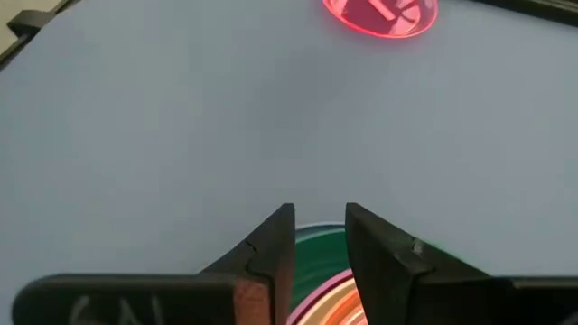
the spot at pixel 273,159 depth:
26.2 cm
more remote of the spot at pixel 6,176 and the spot at pixel 472,78:
The spot at pixel 472,78
range to the spot at pixel 142,83:
28.8 cm
nearer of the spot at pixel 397,123 and the spot at pixel 153,146:
The spot at pixel 153,146
